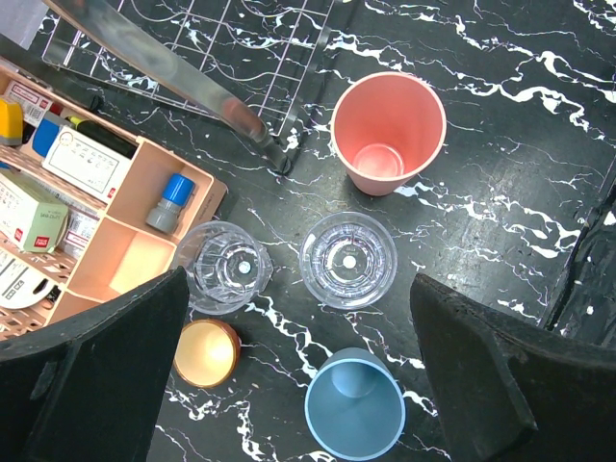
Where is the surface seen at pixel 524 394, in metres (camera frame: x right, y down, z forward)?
(0.043, 0.031, 0.071)

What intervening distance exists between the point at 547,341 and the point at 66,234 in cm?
47.3

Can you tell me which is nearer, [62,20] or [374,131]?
[374,131]

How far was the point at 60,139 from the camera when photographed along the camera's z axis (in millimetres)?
426

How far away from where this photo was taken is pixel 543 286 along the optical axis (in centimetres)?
38.0

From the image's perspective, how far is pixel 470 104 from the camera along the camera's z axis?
0.407 metres

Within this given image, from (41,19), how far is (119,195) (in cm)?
32.8

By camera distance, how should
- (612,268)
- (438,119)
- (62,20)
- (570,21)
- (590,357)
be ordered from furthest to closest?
1. (62,20)
2. (570,21)
3. (612,268)
4. (438,119)
5. (590,357)

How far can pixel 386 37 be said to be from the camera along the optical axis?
1.403 feet

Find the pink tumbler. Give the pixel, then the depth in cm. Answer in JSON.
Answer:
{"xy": [389, 130], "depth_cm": 37.9}

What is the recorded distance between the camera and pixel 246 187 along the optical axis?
1.424 feet

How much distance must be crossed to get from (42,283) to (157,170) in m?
0.201

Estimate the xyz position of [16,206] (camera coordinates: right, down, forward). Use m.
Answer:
(-0.303, -0.029, 0.397)

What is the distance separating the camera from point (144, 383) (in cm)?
11.0

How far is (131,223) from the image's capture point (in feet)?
1.237

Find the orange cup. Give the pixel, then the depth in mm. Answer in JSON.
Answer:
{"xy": [206, 352], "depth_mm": 370}

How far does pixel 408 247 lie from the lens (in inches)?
15.83

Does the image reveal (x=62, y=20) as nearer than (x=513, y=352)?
No

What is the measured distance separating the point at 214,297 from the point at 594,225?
0.391 metres

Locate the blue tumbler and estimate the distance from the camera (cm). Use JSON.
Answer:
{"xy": [354, 414], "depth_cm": 35.9}
